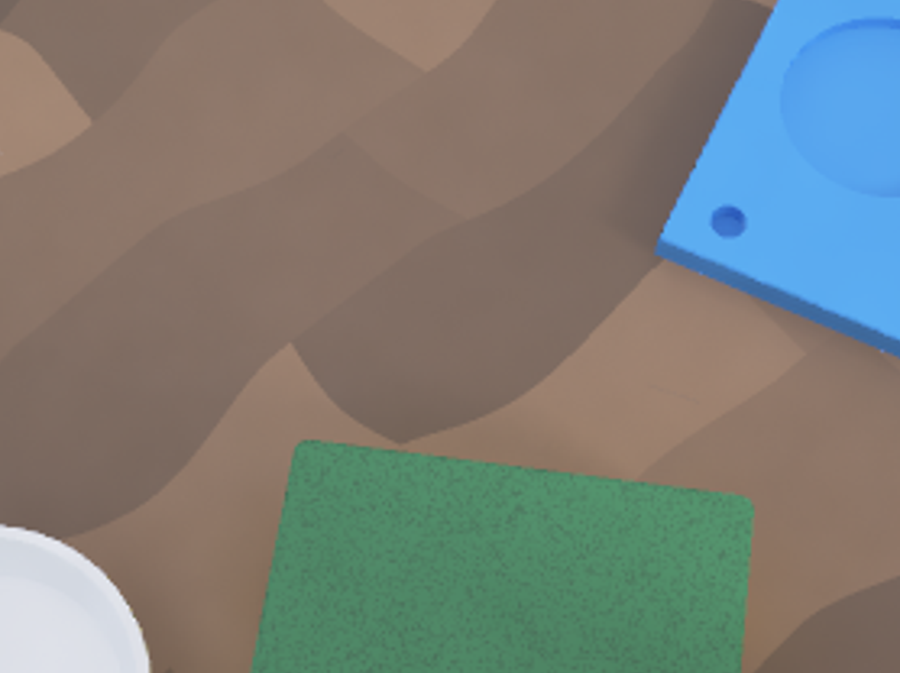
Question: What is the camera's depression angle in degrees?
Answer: 66

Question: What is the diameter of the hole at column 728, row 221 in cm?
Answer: 0.9

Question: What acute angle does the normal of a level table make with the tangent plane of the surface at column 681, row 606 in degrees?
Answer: 90

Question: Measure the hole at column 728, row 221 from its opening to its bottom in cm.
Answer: 0.5

